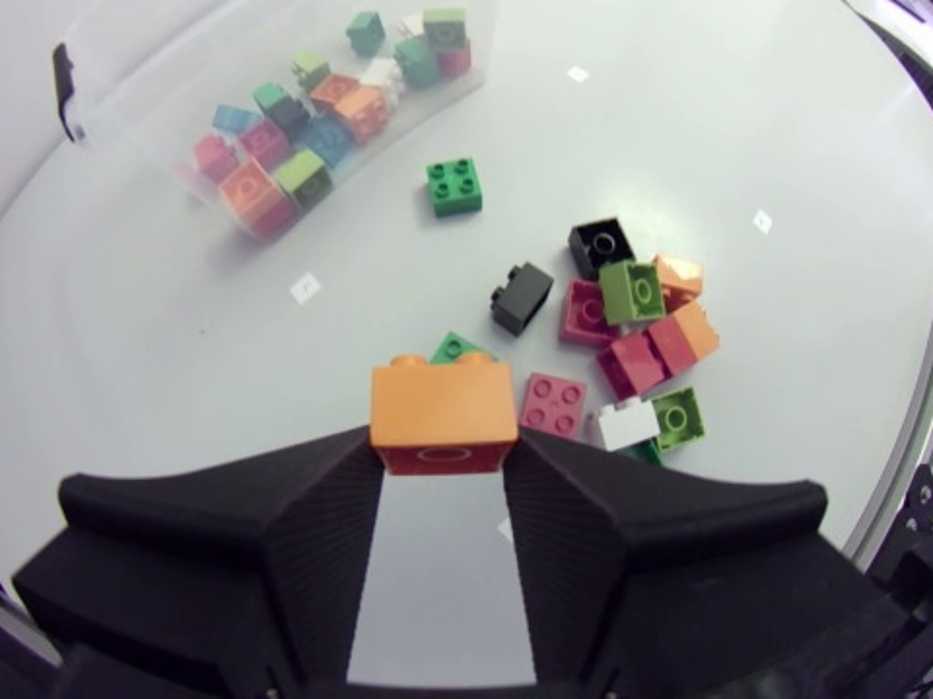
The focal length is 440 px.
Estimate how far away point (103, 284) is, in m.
0.304
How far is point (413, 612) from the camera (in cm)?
21.5
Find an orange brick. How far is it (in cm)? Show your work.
Location: (444, 412)
Edges: (370, 418), (514, 410)
Size in pixels = √((514 − 370)² + (418 − 410)²) = 144 px
True size ≈ 3.2 cm
Depth = focal length × true size / size in pixels = 440 × 3.2 / 144 = 9.8 cm
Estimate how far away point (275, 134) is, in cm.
21.7
